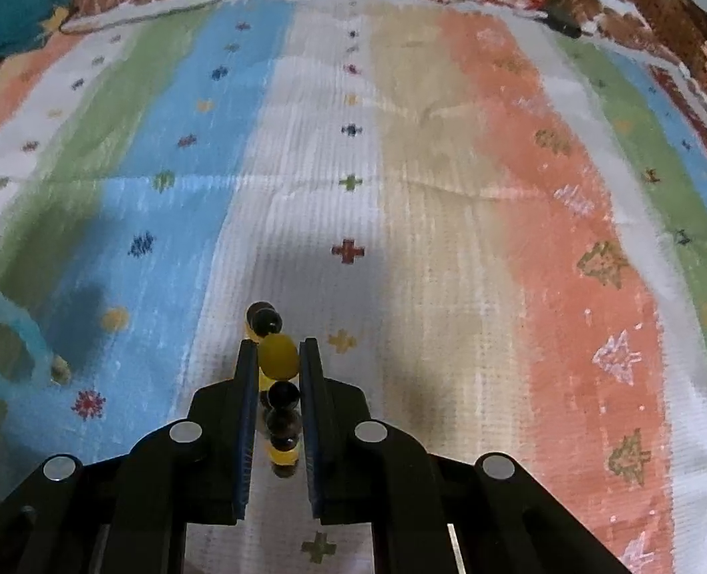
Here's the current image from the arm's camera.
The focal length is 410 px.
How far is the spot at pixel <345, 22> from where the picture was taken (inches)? 18
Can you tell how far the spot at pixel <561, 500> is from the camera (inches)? 7
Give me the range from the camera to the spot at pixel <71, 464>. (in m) 0.06
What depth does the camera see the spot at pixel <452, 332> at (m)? 0.23
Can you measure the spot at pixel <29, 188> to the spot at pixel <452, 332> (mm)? 367
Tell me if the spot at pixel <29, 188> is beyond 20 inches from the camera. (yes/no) no
